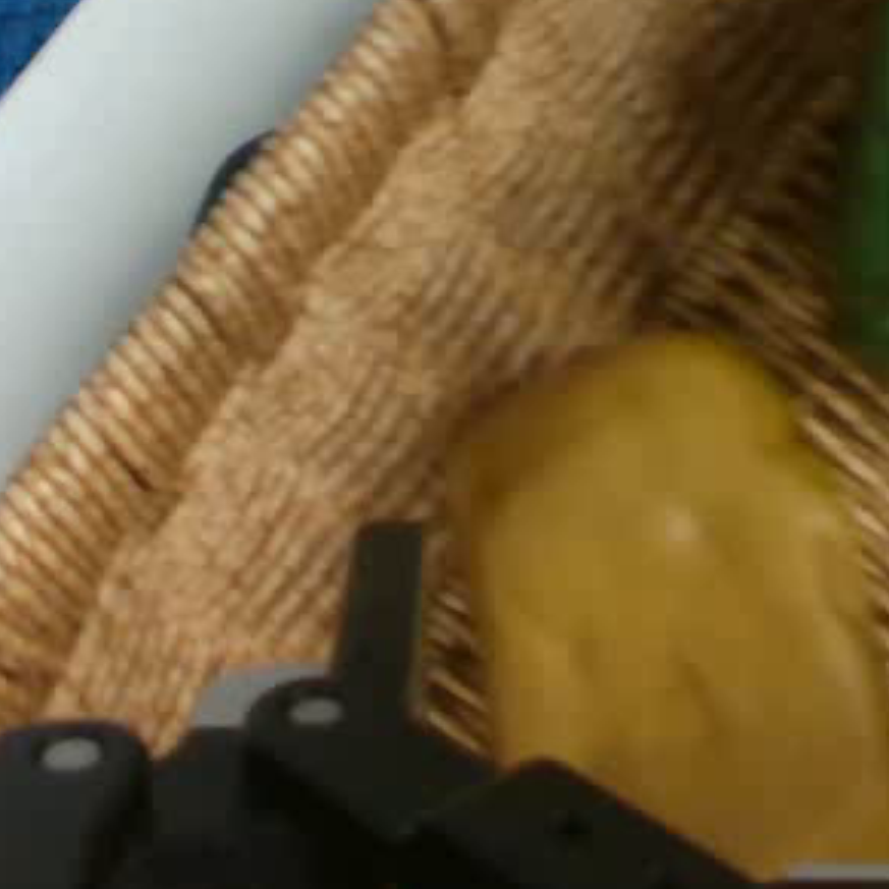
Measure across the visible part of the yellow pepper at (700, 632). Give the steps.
True size ≈ 5.1 cm
Endpoints: (482, 704), (869, 577)
Apparent size = sqrt((869 - 482)^2 + (704 - 577)^2) = 407 px
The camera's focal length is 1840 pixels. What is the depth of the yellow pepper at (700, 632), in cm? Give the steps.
Distance = focal length * true size / apparent size = 1840 * 5.1 / 407 = 23.1 cm
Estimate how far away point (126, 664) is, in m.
0.246
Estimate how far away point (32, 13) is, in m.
0.521
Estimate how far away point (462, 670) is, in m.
0.270
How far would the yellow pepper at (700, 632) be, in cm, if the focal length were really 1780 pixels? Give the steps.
Distance = focal length * true size / apparent size = 1780 * 5.1 / 407 = 22.3 cm
